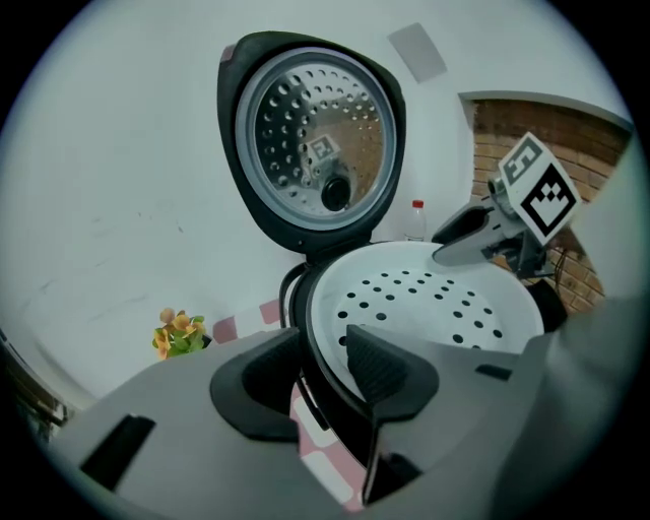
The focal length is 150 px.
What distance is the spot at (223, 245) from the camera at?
Approx. 29.7 cm.
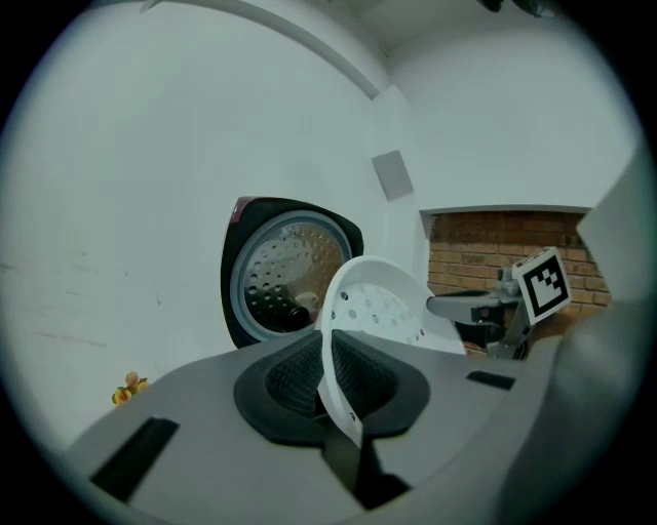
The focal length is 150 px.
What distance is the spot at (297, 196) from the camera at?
Approx. 43.2 cm.
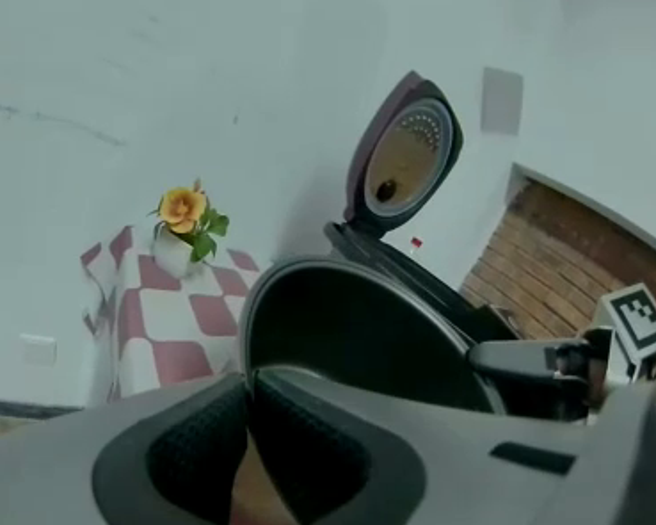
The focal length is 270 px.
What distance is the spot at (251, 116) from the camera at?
Approx. 43.5 cm.
